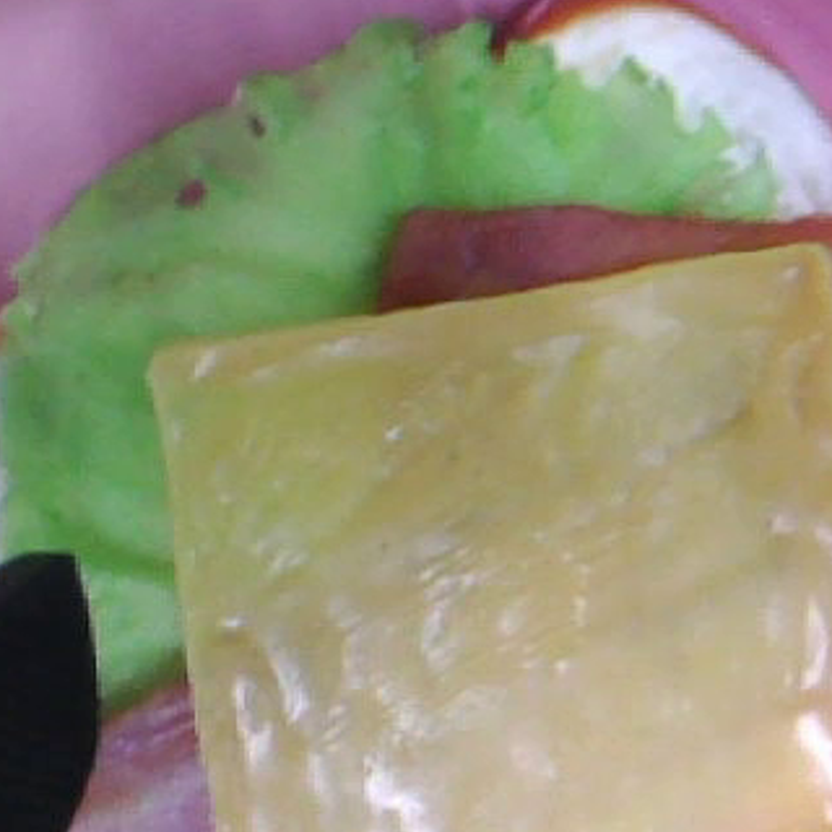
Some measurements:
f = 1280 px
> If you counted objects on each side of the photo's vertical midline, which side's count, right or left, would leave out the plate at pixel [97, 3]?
right
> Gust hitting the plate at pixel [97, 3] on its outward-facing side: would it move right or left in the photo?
right
